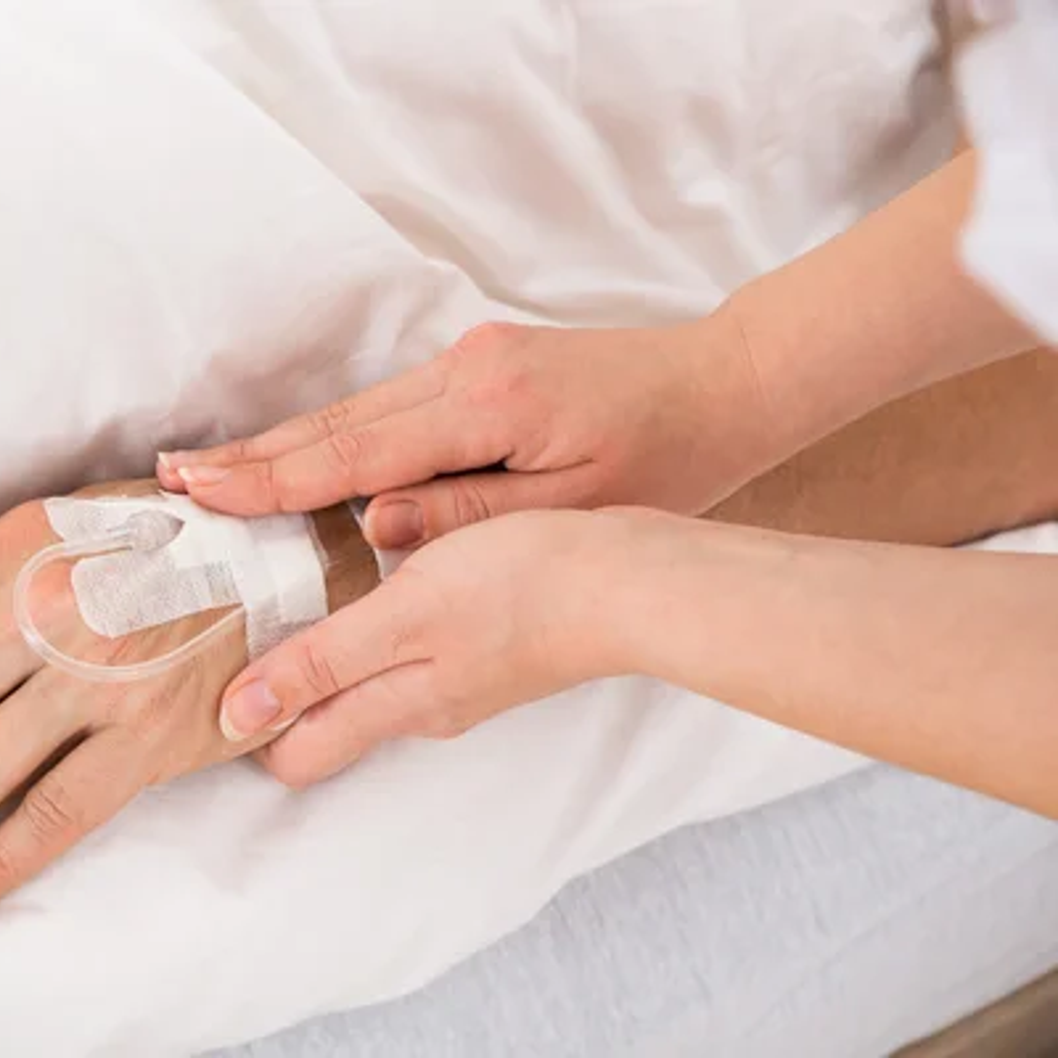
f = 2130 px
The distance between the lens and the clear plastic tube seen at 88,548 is 61 cm.
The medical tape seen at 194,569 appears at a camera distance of 62 cm.
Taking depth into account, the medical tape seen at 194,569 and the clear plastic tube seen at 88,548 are 3 cm apart.
